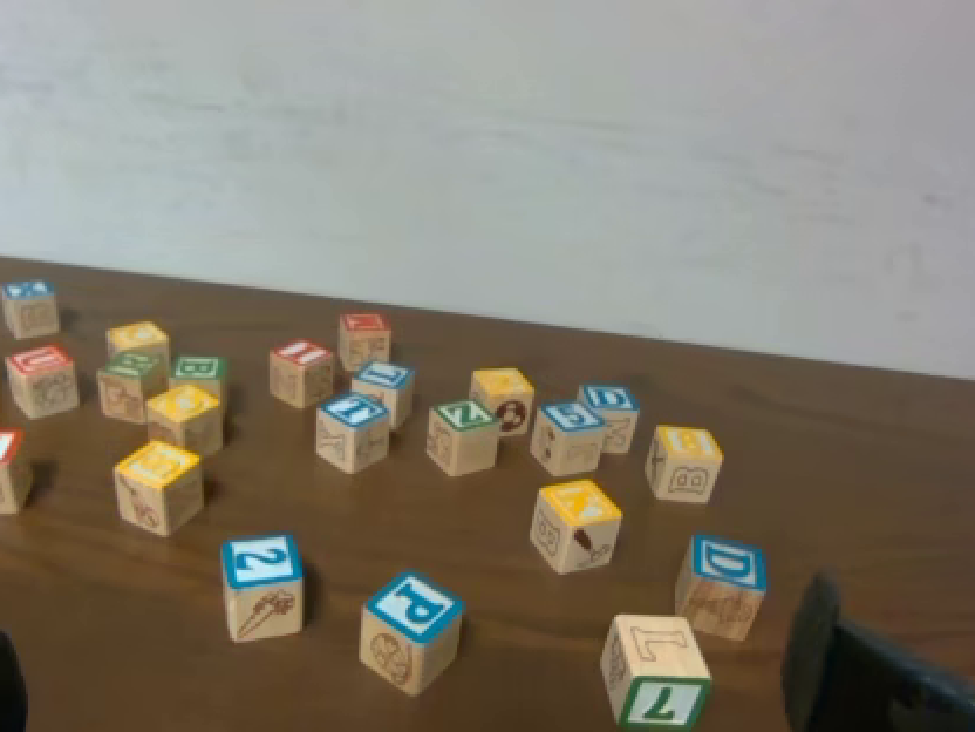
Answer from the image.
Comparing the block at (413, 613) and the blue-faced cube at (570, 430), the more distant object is the blue-faced cube.
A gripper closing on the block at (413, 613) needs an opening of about 4.2 cm.
